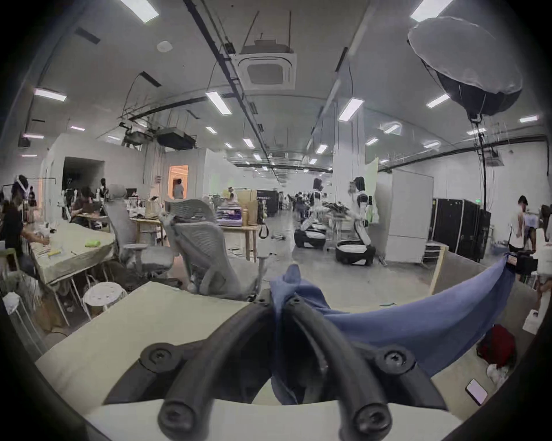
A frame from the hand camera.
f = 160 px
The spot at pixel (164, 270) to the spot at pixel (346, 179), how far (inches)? 217.9 in
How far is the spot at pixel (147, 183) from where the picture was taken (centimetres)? 541.0 cm
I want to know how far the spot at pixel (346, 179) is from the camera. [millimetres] 5170 mm
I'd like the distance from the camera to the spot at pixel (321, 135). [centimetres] 591.7 cm
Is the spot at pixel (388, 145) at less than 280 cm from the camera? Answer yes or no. no
